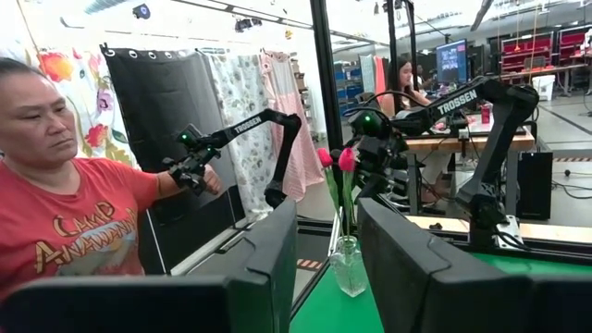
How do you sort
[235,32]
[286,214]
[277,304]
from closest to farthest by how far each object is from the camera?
[277,304], [286,214], [235,32]

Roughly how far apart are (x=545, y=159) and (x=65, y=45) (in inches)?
128.77

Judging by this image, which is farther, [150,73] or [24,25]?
[150,73]

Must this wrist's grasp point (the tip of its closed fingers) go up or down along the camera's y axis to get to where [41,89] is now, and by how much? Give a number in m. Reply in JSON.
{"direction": "up", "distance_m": 0.173}

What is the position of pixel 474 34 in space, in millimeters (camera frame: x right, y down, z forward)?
(2443, -1837, 4084)

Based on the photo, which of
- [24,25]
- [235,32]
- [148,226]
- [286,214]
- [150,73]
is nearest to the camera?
[286,214]

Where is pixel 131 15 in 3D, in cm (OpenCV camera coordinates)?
(-185.1, -170.8, 331.4)

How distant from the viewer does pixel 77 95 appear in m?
1.580

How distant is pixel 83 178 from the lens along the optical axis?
0.705 metres

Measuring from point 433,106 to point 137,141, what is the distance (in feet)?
5.870

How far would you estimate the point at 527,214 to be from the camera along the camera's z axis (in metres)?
2.410

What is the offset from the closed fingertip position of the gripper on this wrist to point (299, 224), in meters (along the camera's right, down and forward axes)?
(-0.003, 0.181, 0.945)

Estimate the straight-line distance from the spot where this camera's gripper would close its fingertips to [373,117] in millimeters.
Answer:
600

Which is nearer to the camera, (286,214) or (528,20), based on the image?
(286,214)

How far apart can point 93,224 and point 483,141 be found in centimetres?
220.0

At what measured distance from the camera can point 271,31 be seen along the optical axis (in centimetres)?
399.6

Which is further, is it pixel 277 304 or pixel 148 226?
pixel 148 226

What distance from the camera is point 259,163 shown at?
3.246 meters

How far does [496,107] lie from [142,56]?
2.011m

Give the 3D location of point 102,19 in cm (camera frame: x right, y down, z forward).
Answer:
(-206.2, -156.6, 313.0)

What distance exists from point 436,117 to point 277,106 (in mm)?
2214

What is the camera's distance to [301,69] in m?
4.205

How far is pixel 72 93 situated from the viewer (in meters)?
1.557

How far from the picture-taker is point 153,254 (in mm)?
2317

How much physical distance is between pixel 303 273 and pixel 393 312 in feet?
2.493

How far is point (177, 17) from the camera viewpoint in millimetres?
3658

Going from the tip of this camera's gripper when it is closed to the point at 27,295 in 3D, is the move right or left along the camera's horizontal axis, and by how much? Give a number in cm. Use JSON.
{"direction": "left", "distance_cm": 4.1}
